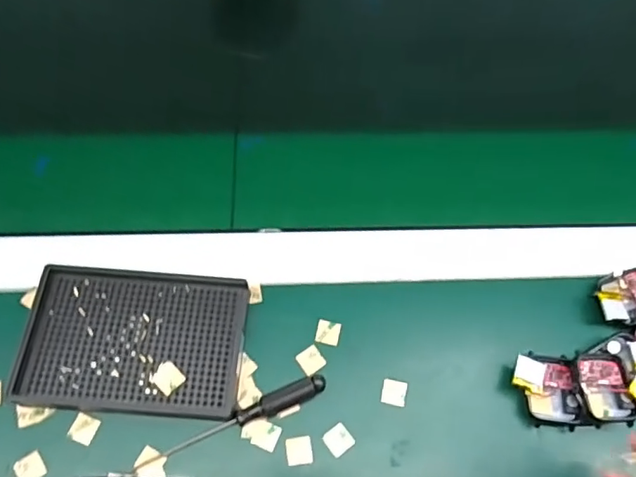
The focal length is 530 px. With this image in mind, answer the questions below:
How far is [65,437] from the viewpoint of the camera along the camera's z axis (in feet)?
1.079

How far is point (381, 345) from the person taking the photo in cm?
36.3

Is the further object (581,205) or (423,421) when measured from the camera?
(581,205)

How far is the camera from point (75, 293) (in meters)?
0.353

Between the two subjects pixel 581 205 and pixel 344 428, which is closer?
pixel 344 428

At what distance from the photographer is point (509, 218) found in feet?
2.010

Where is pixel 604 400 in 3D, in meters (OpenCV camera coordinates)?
(0.186, 0.106, 0.343)

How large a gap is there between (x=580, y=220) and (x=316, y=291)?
1.136ft

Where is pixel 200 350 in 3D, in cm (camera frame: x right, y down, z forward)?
(-7.7, 7.3, 34.4)

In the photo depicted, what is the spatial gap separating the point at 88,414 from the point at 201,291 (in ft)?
0.342

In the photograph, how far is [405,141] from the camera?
632 mm

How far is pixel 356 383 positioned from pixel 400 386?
0.030 meters

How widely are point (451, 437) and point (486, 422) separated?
26 millimetres

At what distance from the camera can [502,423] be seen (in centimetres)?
34.4

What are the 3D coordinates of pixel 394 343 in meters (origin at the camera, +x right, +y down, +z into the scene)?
(0.053, 0.073, 0.364)

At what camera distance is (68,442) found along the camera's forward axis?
0.327 meters

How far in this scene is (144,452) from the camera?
0.324 m

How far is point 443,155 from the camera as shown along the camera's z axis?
0.631 meters

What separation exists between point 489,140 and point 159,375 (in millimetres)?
457
